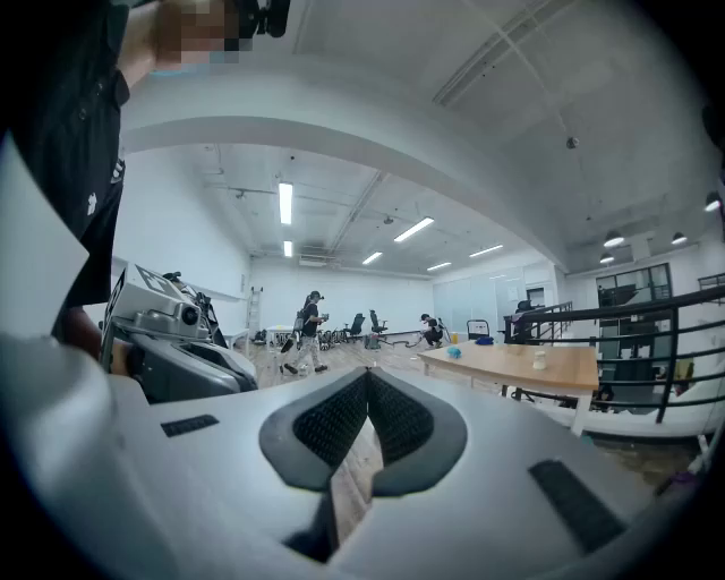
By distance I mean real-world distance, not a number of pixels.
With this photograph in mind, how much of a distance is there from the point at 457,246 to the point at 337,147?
22.273 ft

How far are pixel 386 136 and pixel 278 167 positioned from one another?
2.234 metres

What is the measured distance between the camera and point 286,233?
4.854 metres

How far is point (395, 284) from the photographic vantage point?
7829mm

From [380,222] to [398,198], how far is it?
3.813ft

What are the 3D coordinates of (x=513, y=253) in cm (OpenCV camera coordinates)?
(524.1, -105.6, 499.3)

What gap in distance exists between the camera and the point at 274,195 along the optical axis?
9.866 ft

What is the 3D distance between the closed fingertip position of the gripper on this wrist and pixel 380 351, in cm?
483.5

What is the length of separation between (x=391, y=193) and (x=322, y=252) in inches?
143.64

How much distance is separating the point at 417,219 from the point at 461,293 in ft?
13.202

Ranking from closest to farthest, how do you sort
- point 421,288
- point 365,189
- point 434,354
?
point 434,354 < point 365,189 < point 421,288

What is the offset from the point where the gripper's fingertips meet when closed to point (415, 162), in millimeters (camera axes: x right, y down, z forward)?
(371, -977, 1025)

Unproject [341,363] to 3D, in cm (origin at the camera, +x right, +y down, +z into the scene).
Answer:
(-57.8, 177.4, 352.5)

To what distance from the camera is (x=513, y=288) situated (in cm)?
491.6

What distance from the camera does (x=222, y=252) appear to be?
3.245 m

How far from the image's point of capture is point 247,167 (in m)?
2.142

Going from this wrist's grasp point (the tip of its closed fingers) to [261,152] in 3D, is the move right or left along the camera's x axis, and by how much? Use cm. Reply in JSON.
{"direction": "left", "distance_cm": 159.8}

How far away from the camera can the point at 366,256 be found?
23.358 feet

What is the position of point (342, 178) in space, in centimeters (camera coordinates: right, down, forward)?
(-46.7, -193.7, 286.8)

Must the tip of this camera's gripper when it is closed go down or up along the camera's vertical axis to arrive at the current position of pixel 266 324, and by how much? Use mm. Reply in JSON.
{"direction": "down", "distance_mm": 1470}

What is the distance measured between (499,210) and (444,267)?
6099mm

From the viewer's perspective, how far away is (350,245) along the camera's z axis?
6.373m

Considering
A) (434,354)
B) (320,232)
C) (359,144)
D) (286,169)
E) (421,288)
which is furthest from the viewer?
(421,288)

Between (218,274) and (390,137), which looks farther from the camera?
(218,274)

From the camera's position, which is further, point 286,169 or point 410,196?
point 410,196

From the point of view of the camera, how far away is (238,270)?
4.420 m

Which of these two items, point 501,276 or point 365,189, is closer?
point 365,189
